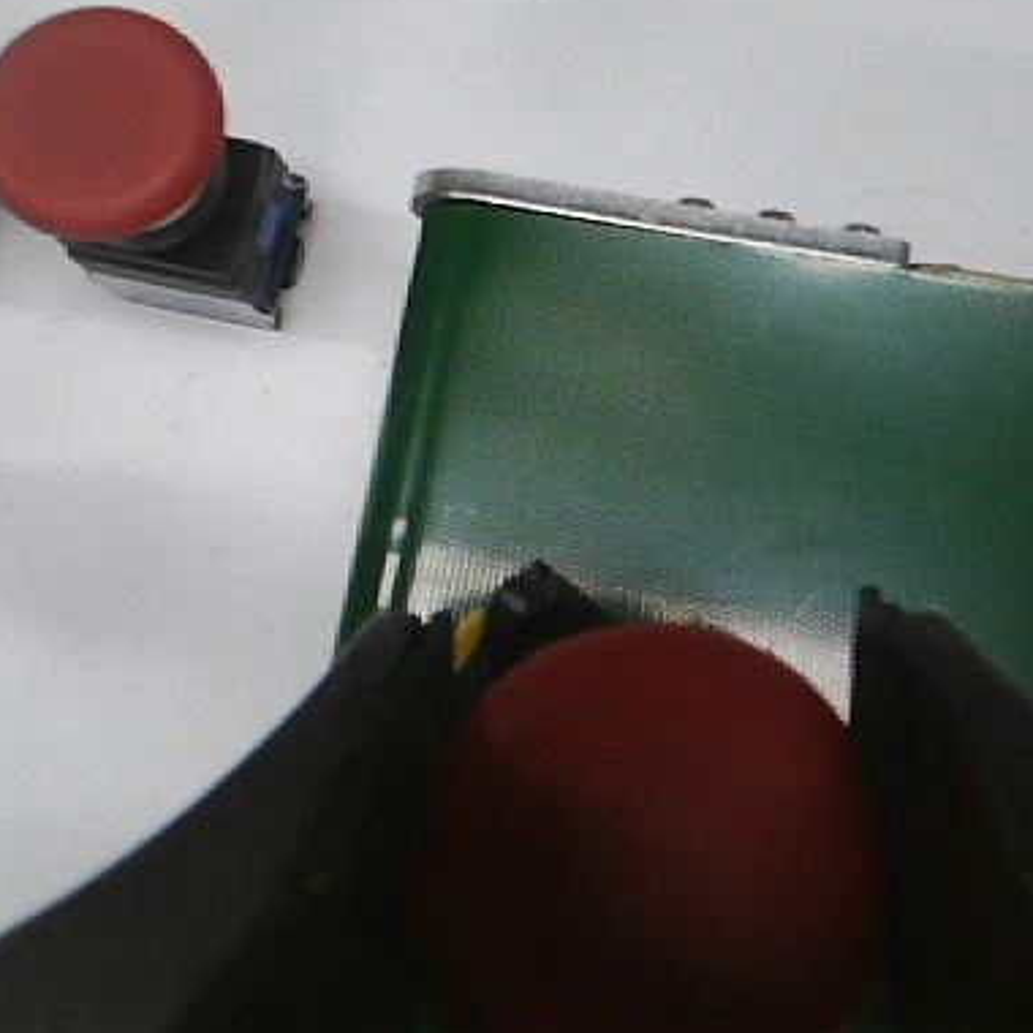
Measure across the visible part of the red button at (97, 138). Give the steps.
Actual span: about 3.7 cm
Edges: (97, 9), (97, 240)
Span in pixels = 240 - 9 = 231 px
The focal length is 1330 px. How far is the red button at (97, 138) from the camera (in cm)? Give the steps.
Depth = focal length * actual span / span in pixels = 1330 * 3.7 / 231 = 21.3 cm
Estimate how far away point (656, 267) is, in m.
0.213
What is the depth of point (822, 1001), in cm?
10.4
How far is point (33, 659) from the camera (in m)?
0.264
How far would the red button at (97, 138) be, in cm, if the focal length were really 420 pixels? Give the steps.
Depth = focal length * actual span / span in pixels = 420 * 3.7 / 231 = 6.7 cm
